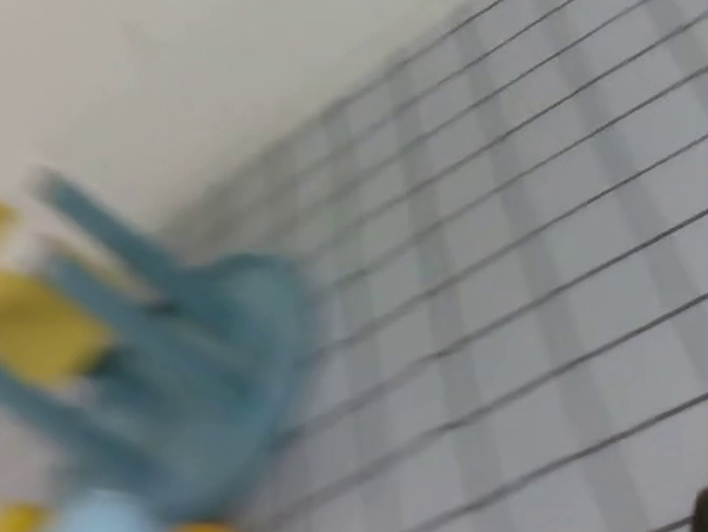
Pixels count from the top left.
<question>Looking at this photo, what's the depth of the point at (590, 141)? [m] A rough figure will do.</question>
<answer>0.42 m</answer>
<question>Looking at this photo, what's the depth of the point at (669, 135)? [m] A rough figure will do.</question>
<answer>0.39 m</answer>
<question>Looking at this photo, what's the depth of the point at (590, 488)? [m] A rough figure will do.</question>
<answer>0.32 m</answer>
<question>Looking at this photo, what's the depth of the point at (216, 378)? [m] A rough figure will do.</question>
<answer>0.43 m</answer>
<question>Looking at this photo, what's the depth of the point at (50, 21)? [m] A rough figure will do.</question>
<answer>0.52 m</answer>
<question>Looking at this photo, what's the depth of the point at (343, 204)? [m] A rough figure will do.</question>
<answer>0.50 m</answer>
